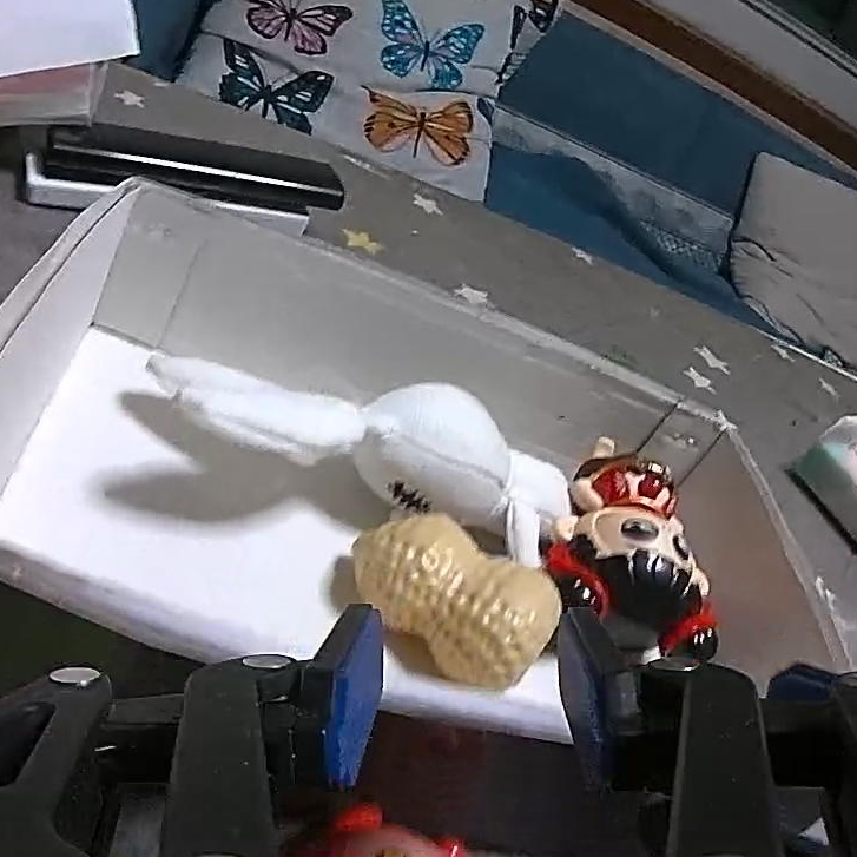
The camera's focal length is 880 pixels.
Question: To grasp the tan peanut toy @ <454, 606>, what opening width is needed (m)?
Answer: 0.038

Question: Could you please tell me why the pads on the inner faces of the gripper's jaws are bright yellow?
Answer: They're actually blue, not yellow.

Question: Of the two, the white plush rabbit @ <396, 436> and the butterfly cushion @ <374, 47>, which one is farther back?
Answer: butterfly cushion

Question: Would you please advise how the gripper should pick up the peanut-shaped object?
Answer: Please close the jaws gently around its narrow middle so it doesn't slip.

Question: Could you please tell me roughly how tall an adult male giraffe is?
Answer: About 5 to 5.5 metres.

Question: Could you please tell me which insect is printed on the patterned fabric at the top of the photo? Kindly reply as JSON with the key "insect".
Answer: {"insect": "butterfly"}

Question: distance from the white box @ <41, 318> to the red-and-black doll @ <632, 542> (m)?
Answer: 0.212

